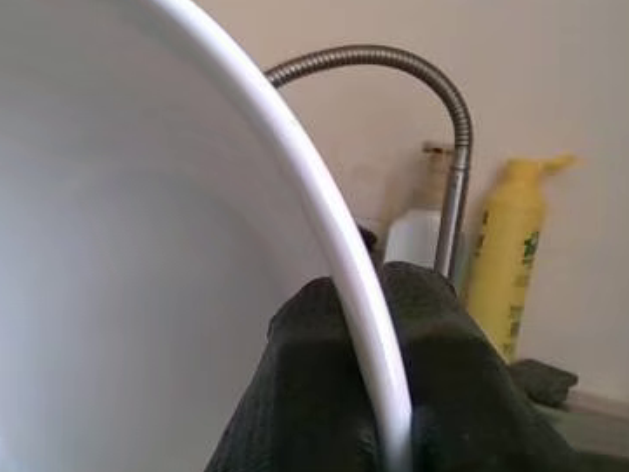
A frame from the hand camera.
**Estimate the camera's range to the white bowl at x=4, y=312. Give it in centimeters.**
Approx. 13.6 cm.

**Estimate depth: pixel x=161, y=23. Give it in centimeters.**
Approx. 6.9 cm.

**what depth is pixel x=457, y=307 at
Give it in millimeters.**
Approx. 78 mm.

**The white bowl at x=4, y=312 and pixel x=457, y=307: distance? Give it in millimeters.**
Approx. 97 mm.

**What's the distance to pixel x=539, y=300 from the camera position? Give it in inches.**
Approx. 24.2 in.

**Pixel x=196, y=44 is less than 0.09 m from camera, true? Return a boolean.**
True

